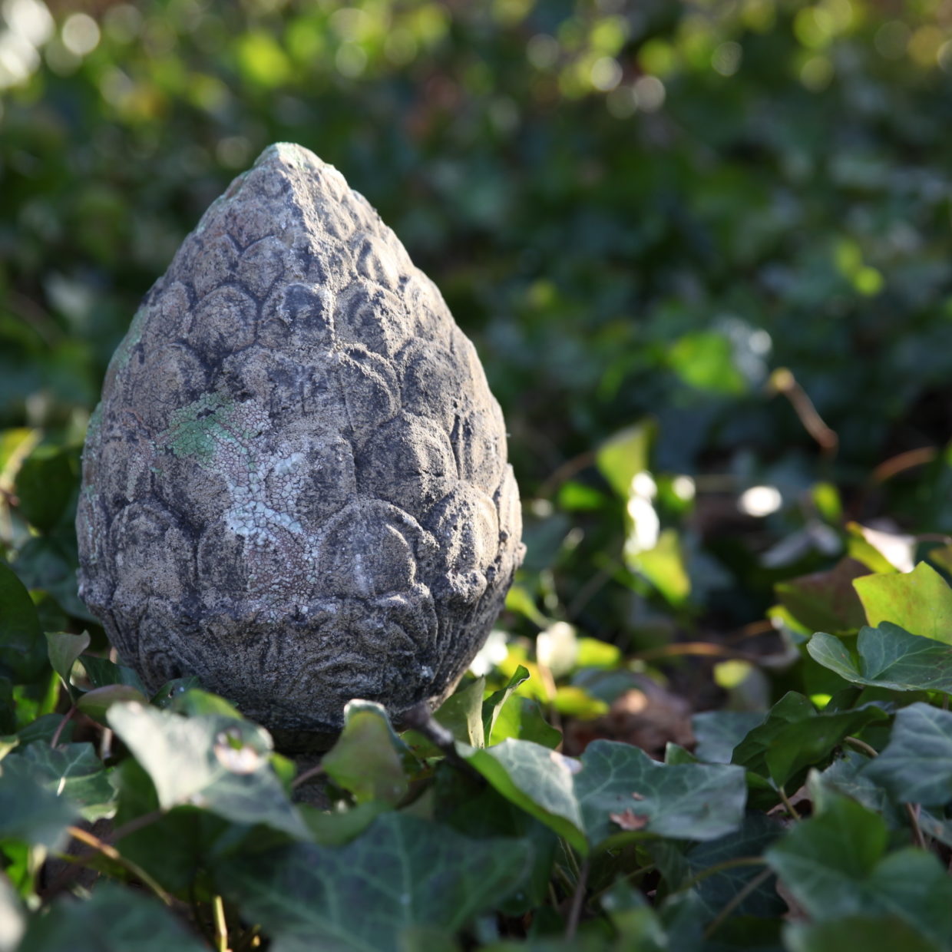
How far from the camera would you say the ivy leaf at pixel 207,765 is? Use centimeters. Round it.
55 cm
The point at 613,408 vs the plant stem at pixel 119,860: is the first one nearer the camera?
nope
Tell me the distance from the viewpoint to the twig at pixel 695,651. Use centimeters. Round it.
85 cm
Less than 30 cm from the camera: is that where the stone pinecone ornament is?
nope
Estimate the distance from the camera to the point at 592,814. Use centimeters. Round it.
58 cm
